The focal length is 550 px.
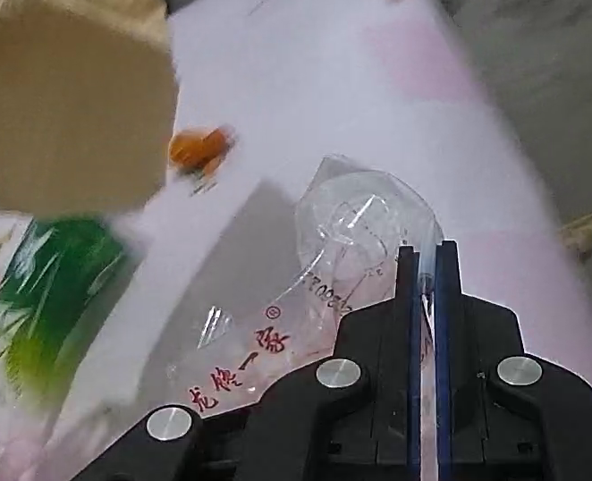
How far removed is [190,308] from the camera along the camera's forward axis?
0.338 m

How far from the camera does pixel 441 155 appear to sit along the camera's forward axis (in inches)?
11.81

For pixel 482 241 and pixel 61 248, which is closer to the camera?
pixel 482 241

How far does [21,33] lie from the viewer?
0.573 feet

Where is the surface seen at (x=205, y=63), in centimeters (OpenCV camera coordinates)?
(-9.4, -16.8, 52.1)

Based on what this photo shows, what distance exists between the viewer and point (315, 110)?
37.5 centimetres

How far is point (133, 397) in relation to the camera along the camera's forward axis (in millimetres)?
323

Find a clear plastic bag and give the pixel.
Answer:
(349, 248)

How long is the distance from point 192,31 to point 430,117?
375 millimetres

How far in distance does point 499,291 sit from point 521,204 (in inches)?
2.04

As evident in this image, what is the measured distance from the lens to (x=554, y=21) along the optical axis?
916mm

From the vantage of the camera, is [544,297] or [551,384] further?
[544,297]

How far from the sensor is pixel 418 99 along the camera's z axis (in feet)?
1.086

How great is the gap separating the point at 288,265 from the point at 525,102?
0.718 m

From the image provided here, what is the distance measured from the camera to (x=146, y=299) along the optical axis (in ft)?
1.204

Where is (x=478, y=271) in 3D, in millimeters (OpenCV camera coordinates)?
(85, 16, 252)

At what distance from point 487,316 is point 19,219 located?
2.004ft

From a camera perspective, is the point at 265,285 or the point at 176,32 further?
the point at 176,32
